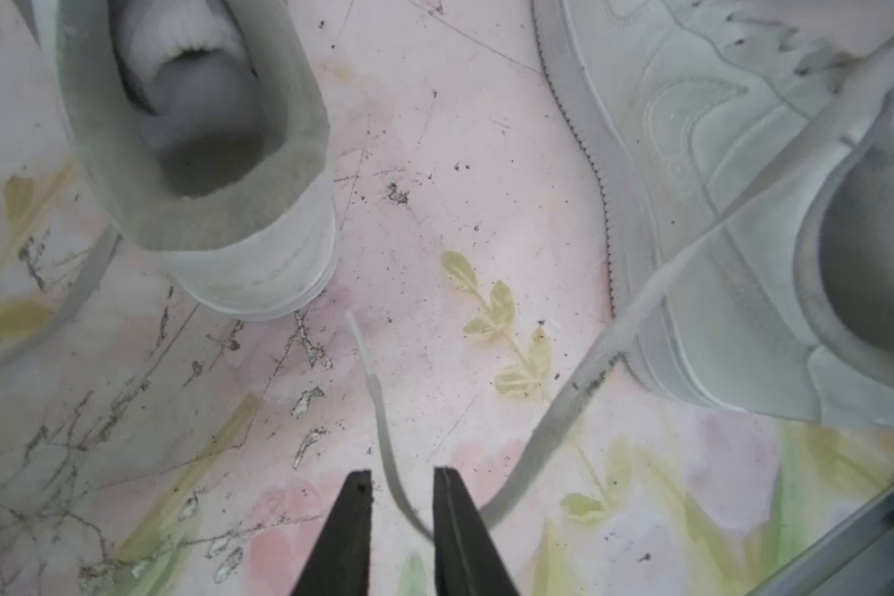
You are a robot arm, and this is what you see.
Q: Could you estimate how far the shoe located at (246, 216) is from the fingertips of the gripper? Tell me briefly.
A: About 7.2 centimetres.
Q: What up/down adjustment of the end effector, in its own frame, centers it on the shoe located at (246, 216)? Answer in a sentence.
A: Move 5.9 centimetres up.
